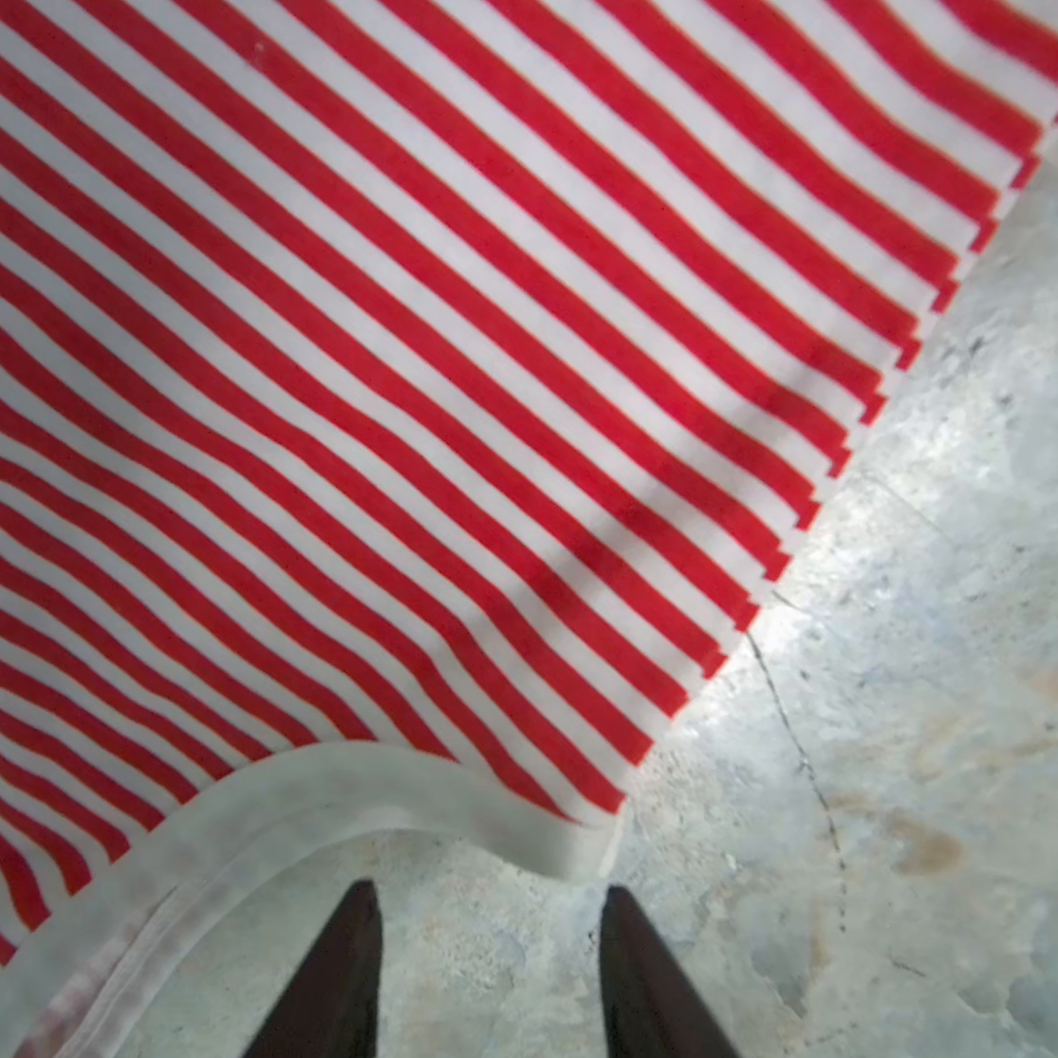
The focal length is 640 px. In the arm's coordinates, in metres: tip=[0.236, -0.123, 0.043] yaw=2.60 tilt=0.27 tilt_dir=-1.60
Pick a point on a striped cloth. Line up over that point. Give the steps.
Striped cloth: pixel (243, 373)
Where the gripper would land: (505, 767)
Error right in the image: about -0.050 m
Error up in the image: about 0.073 m
Image right, in the arm's axes = (cos(yaw), sin(yaw)) = (cos(2.60), sin(2.60)) = (-0.857, 0.516)
Image up, in the arm's axes = (-sin(yaw), cos(yaw)) = (-0.516, -0.857)
Move = error right * image right + error up * image up = -0.050 * (-0.857, 0.516) + 0.073 * (-0.516, -0.857) = (0.005, -0.088) m
Goal = tip + move = (0.236, -0.123) + (0.005, -0.088) = (0.241, -0.211) m
Length of the move = sqrt(0.005^2 + (-0.088)^2) = 0.088 m
Lined up before the move (within 0.02 m)? 0.088 >= 0.02, so no
